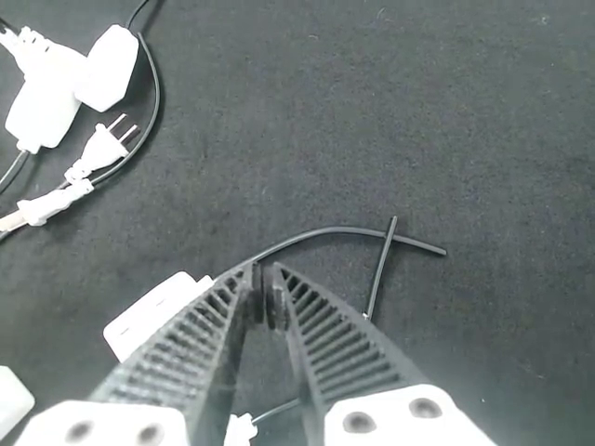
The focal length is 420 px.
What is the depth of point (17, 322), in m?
0.23
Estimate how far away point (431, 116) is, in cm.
24.6
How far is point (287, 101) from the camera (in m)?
0.26
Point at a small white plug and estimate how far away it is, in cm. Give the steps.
Pixel: (104, 149)
Edge pixels: (88, 142), (115, 161)
Apparent span = √((115 − 88)² + (161 − 142)²) = 33 px
Physical span ≈ 2.0 cm
Distance = focal length × physical span / apparent span = 420 × 2.0 / 33 = 25.5 cm
